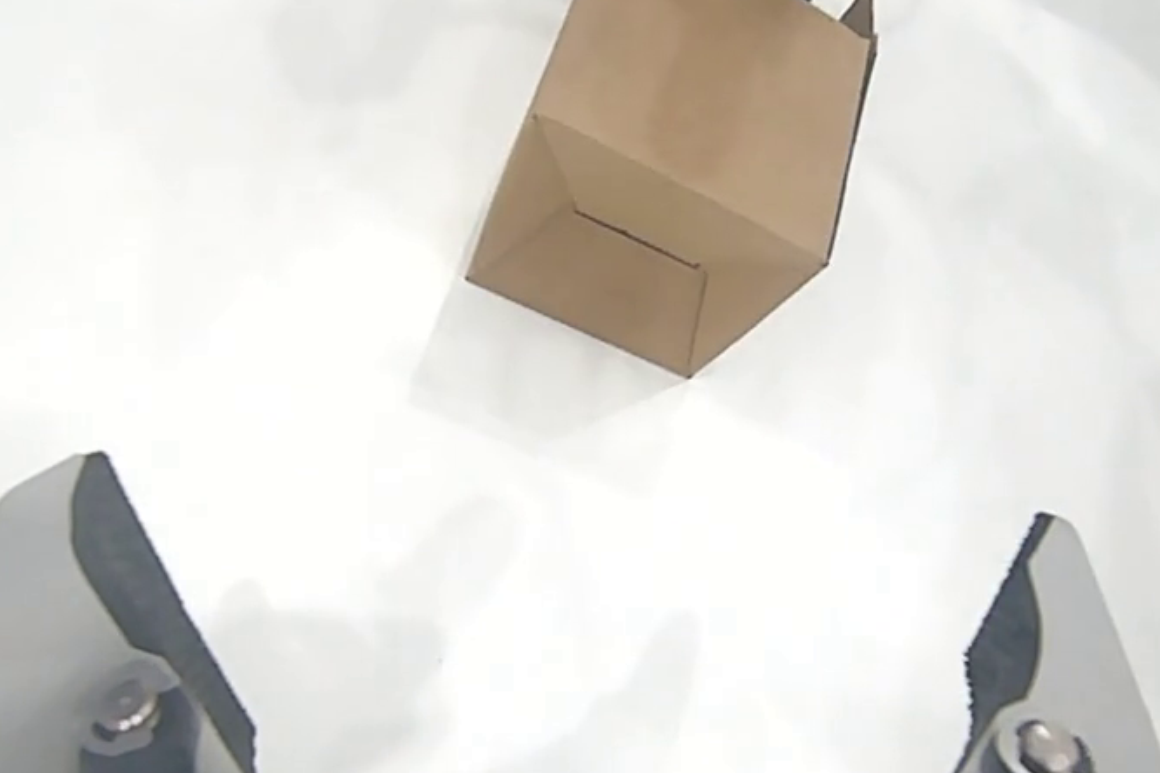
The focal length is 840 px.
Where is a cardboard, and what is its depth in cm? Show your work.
Position in the image: (673, 183)
Edges: (545, 69), (844, 190)
Size in pixels = sqrt((844 - 545)^2 + (190 - 69)^2) = 323 px
True size ≈ 8.2 cm
Distance from the camera = focal length * true size / size in pixels = 840 * 8.2 / 323 = 21.3 cm
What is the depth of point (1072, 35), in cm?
42.1
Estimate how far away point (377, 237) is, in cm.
25.2
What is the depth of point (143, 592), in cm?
9.1
